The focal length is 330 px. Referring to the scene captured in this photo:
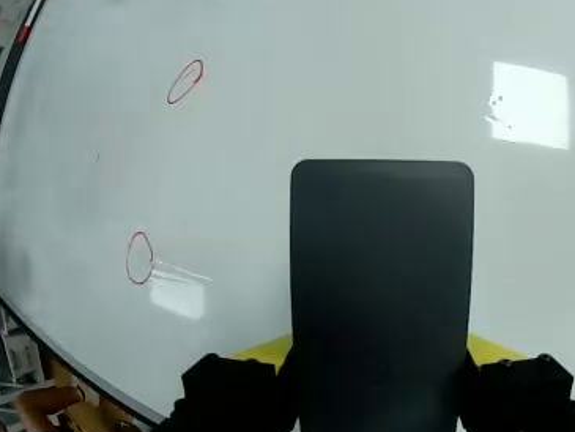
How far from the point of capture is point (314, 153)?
0.211 metres

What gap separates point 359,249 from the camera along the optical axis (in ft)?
0.272

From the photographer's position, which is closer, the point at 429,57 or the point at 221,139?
the point at 429,57

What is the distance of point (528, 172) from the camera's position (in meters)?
0.160

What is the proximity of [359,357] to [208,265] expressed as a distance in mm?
174

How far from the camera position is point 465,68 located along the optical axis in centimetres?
17.5

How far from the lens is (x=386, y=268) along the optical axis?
0.266 ft

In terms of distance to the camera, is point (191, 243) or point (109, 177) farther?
point (109, 177)

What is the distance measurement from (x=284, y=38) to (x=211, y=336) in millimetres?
227

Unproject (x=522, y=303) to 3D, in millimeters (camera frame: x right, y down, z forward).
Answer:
(139, 55, 159)

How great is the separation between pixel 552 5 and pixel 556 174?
5.39 inches

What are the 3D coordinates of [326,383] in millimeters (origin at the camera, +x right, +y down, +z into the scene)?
(9, 48, 86)

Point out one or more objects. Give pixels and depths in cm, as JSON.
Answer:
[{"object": "eraser", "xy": [378, 309], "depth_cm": 8.2}]

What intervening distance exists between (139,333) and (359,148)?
245 millimetres

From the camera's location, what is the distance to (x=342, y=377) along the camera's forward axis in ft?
0.277

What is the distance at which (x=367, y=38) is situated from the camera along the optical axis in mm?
200

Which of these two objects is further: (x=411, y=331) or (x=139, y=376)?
(x=139, y=376)

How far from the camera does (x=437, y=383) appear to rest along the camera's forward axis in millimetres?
77
